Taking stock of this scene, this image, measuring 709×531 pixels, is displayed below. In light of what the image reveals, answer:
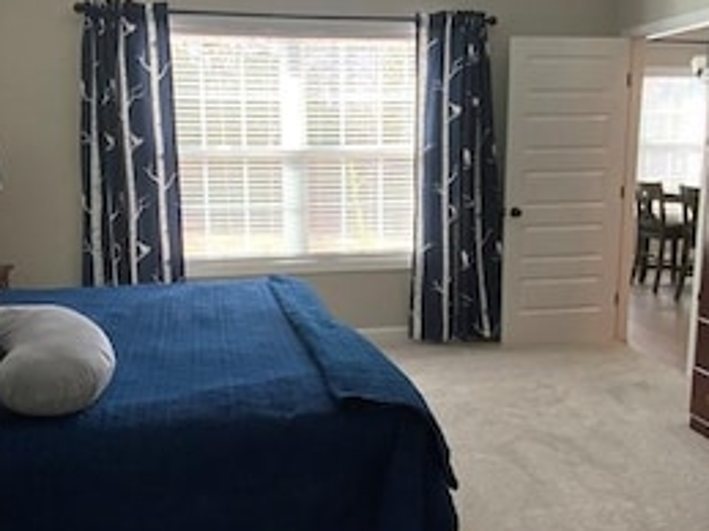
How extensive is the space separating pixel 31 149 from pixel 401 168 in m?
2.19

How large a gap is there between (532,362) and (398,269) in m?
1.01

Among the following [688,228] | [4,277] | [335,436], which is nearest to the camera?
[335,436]

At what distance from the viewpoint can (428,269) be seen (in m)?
4.71

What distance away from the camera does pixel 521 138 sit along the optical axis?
4.58 metres

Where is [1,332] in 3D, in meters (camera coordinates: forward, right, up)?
(2.00, -0.94, -0.18)

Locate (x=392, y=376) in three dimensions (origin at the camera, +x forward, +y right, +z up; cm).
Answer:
(211, 10, -31)

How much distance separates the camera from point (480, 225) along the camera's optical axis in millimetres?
4729

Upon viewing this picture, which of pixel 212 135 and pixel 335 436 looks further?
pixel 212 135

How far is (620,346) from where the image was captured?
190 inches

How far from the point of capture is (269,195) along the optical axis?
15.1 ft

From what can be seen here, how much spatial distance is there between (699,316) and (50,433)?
279 cm

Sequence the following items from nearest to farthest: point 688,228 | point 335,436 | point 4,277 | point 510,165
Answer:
1. point 335,436
2. point 4,277
3. point 510,165
4. point 688,228

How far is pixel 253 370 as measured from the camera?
7.12 ft

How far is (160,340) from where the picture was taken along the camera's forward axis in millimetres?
2503

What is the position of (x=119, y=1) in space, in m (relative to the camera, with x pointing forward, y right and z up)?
(4.07, -1.29, 1.44)

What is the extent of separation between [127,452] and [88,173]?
9.09 ft

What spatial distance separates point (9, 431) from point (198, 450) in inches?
17.0

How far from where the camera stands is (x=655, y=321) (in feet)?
18.4

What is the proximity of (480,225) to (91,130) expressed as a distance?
7.77ft

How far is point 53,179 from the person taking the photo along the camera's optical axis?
426cm

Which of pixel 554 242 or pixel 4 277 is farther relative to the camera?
pixel 554 242
